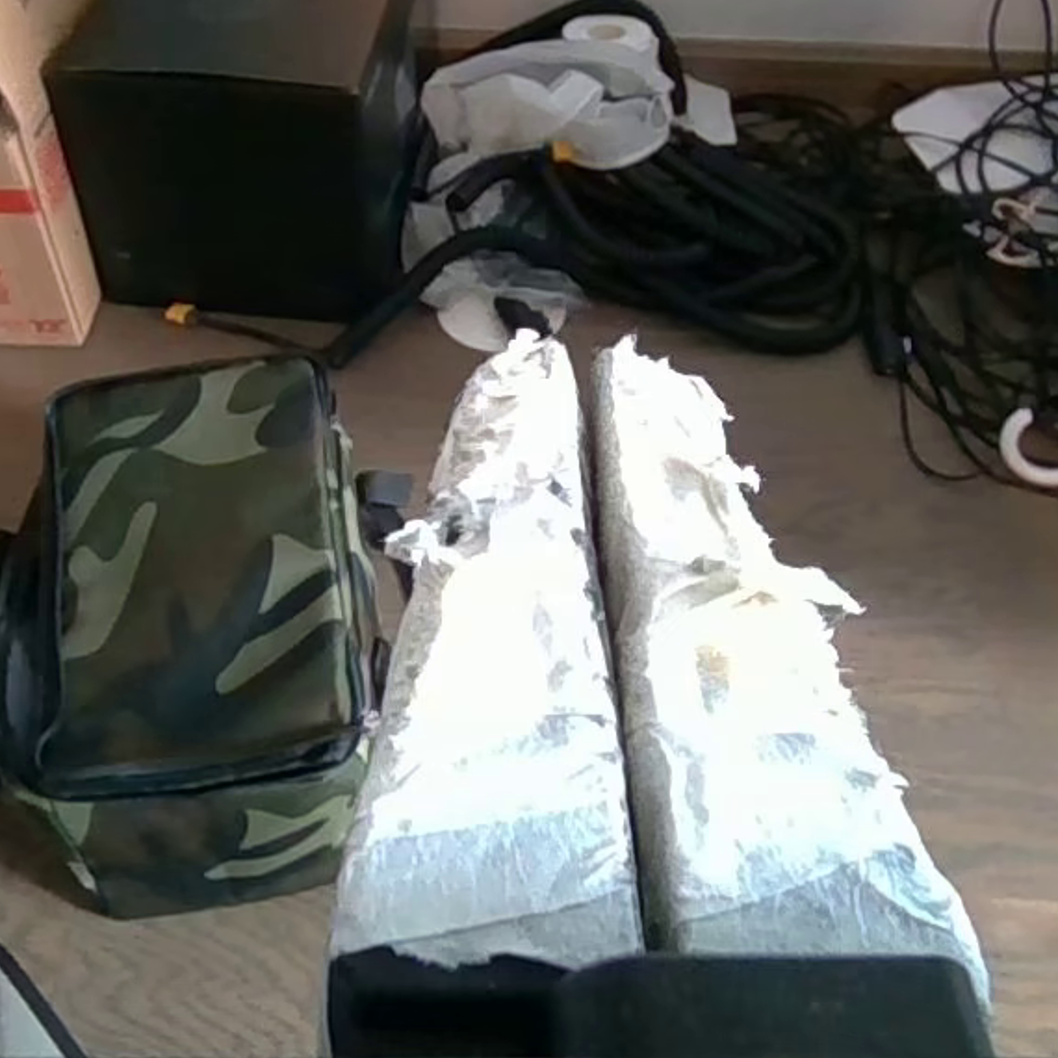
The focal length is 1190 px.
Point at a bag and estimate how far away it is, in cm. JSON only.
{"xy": [186, 654], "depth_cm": 68.8}
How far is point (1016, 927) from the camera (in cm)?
74.8
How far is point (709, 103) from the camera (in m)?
1.305
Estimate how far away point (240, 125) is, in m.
0.941
